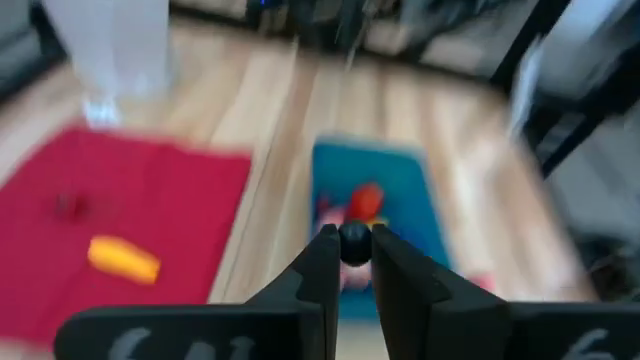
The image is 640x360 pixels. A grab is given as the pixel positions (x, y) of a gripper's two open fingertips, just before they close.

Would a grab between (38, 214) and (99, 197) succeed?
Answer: Yes

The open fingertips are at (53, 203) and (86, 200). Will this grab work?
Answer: Yes

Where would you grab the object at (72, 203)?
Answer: [[46, 208], [91, 203]]

